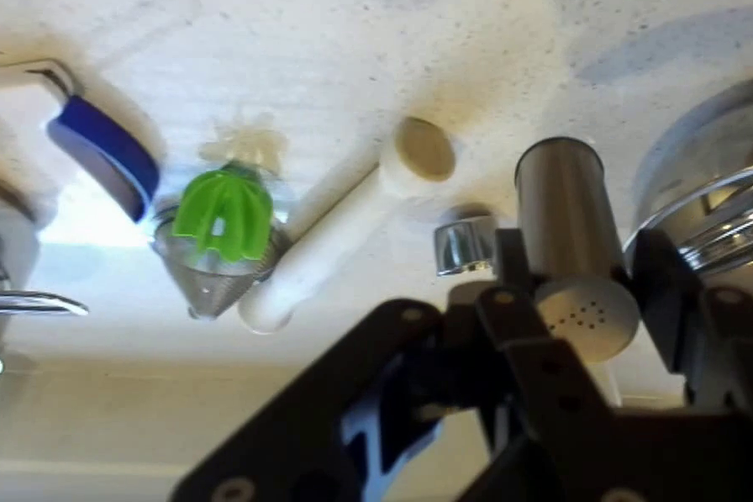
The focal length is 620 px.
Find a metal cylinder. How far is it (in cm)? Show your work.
Position in the image: (564, 204)
Opposite edges: (519, 222), (608, 202)
Span in pixels = sqrt((608 - 519)^2 + (222 - 202)^2) = 91 px
Real span ≈ 2.8 cm
Depth = focal length * real span / span in pixels = 620 * 2.8 / 91 = 19.1 cm
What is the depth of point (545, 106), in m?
0.351
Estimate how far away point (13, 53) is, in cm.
32.2
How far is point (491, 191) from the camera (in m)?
0.423
